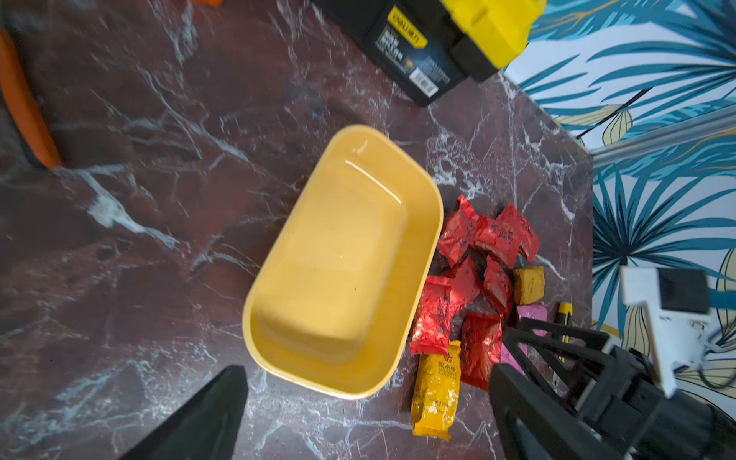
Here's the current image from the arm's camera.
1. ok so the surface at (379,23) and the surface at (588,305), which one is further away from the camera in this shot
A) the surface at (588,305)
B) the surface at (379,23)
A) the surface at (588,305)
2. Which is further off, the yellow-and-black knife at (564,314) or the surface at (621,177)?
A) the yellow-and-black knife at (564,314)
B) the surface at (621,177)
B) the surface at (621,177)
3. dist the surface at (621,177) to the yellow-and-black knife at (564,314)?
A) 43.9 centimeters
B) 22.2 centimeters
A) 43.9 centimeters
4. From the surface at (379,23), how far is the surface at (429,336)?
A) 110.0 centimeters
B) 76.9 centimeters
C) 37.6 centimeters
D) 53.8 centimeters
C) 37.6 centimeters
